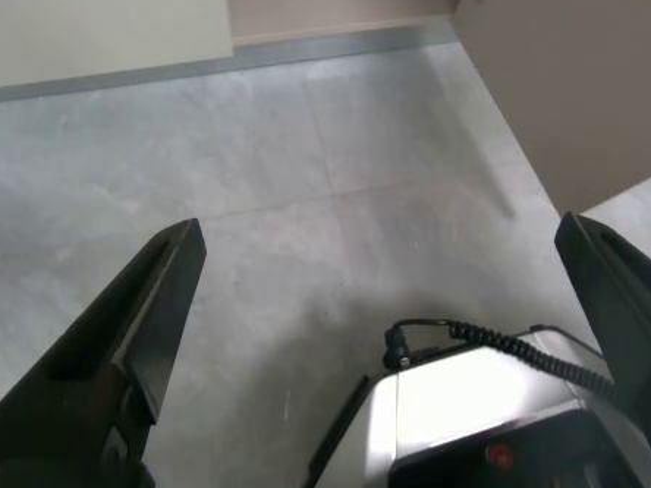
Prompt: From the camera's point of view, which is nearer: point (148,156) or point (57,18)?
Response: The closer one is point (57,18).

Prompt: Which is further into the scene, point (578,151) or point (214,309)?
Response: I think point (214,309).

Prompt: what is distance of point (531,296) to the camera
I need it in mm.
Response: About 809 millimetres from the camera.

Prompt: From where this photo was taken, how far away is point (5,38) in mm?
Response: About 611 millimetres from the camera.

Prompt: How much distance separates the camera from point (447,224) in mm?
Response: It's roughly 822 millimetres from the lens.

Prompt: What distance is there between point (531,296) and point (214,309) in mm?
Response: Around 528 millimetres, point to point.

